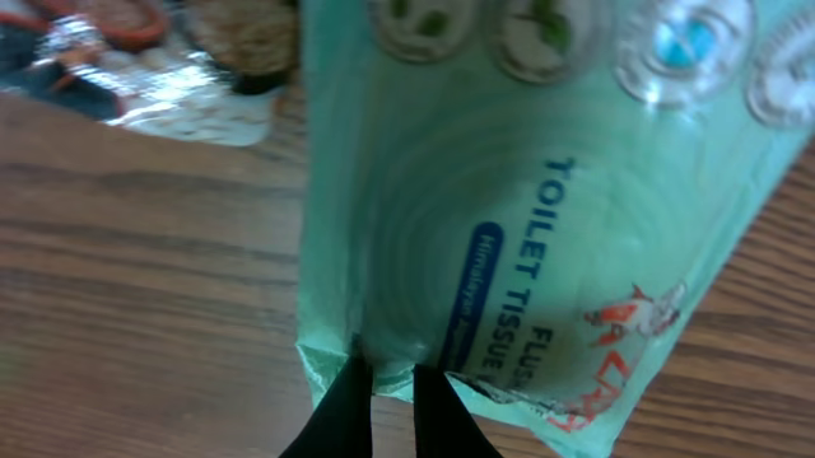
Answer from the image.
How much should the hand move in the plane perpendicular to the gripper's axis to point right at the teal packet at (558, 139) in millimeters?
To center the teal packet at (558, 139) on the tool axis, the gripper moves 29 millimetres to the right and 54 millimetres up.

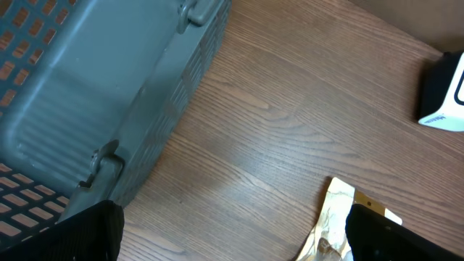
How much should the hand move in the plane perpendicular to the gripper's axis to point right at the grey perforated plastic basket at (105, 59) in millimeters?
To center the grey perforated plastic basket at (105, 59) on the tool axis, the gripper moves 214 millimetres to the left and 8 millimetres up.

